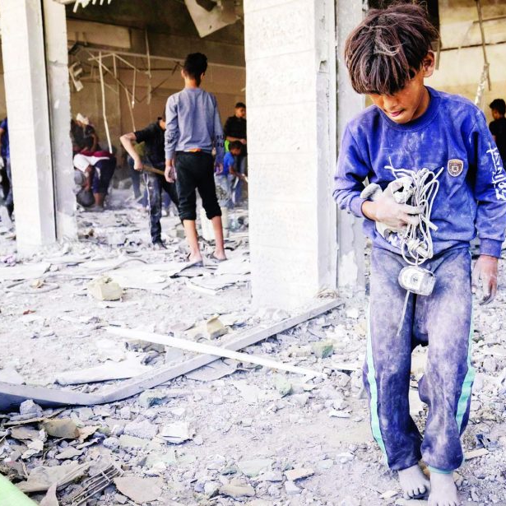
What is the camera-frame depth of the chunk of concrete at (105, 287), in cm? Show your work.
Edge pixels: (87, 289), (123, 289)
Actual size parallel to the image plane: about 33.2 cm
Size in pixels = 123 - 87 = 36 px
Focal length: about 600 px
Depth = focal length * actual size / size in pixels = 600 * 33.2 / 36 = 553.3 cm
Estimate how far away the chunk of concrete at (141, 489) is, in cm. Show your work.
Edge pixels: (113, 481), (163, 485)
Actual size parallel to the image plane: about 20.4 cm
Size in pixels = sqrt((163 - 113)^2 + (485 - 481)^2) = 50 px
Depth = focal length * actual size / size in pixels = 600 * 20.4 / 50 = 244.8 cm
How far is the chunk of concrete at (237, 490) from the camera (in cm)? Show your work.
Edge pixels: (219, 490), (255, 492)
Actual size parallel to the image plane: about 15.1 cm
Size in pixels = sqrt((255 - 219)^2 + (492 - 490)^2) = 36 px
Depth = focal length * actual size / size in pixels = 600 * 15.1 / 36 = 251.7 cm
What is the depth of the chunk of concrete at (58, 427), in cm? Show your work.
Edge pixels: (43, 428), (79, 428)
Actual size parallel to the image plane: about 17.1 cm
Size in pixels = 79 - 43 = 36 px
Depth = focal length * actual size / size in pixels = 600 * 17.1 / 36 = 285.0 cm
